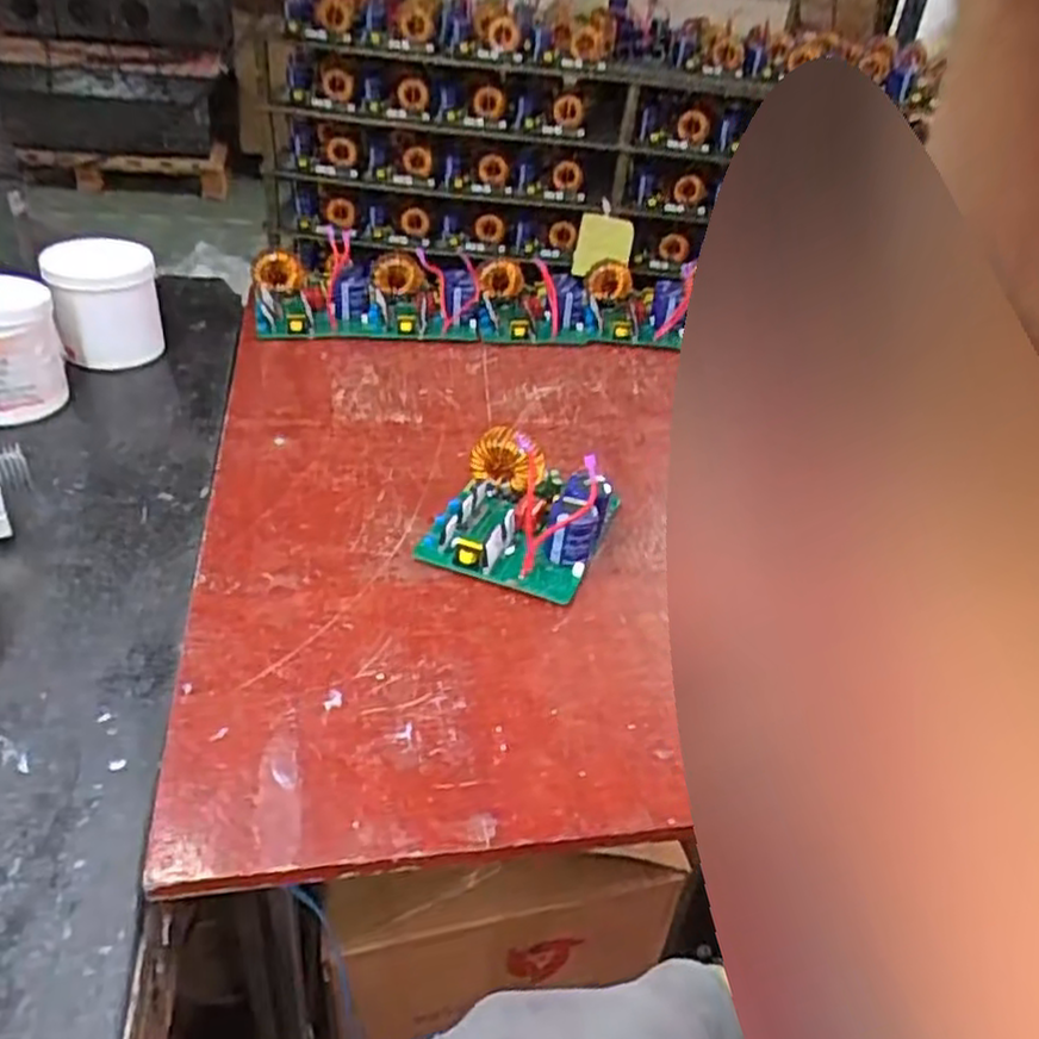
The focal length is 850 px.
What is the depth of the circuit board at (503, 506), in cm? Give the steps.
Endpoints: (446, 504), (596, 554)
True size ≈ 12.1 cm
Apparent size = √((596 - 446)² + (554 - 504)²) = 158 px
Distance from the camera = focal length × true size / apparent size = 850 × 12.1 / 158 = 65.1 cm
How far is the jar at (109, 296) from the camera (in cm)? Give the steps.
Endpoints: (101, 238), (101, 371)
True size ≈ 13.2 cm
Apparent size = 371 - 238 = 133 px
Distance from the camera = focal length × true size / apparent size = 850 × 13.2 / 133 = 84.4 cm
